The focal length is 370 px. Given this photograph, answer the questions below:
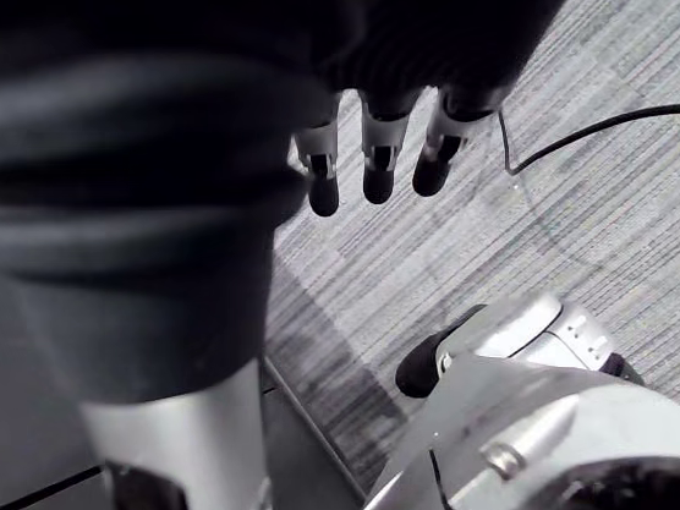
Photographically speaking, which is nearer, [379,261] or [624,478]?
[624,478]

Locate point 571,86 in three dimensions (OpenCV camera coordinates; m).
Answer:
(0.350, -0.253, 0.590)

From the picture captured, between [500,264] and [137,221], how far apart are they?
1.954 feet

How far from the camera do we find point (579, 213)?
562 millimetres

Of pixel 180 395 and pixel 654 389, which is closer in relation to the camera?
pixel 180 395

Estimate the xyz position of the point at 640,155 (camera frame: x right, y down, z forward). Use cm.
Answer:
(43.0, -14.1, 55.3)

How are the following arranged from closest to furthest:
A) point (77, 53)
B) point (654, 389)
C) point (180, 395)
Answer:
point (77, 53)
point (180, 395)
point (654, 389)

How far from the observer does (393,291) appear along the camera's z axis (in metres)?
0.628

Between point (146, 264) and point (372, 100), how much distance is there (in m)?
0.075

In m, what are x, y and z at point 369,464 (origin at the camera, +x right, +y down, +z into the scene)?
(0.052, 0.358, 0.612)

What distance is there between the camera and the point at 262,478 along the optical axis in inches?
3.12

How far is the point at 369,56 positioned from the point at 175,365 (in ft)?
0.215

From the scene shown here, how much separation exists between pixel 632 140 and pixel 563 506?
644mm

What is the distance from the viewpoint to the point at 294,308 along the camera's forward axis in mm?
685

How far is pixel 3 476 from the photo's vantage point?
15.9cm

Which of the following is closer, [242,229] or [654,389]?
[242,229]

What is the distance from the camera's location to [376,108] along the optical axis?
0.392 feet

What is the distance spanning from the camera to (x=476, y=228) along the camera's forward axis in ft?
1.950

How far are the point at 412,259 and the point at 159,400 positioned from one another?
58.0 centimetres

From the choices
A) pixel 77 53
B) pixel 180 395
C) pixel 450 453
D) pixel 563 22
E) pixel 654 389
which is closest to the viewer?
pixel 77 53

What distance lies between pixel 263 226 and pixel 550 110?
664 millimetres

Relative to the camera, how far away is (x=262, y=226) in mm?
61

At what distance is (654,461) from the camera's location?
80 millimetres
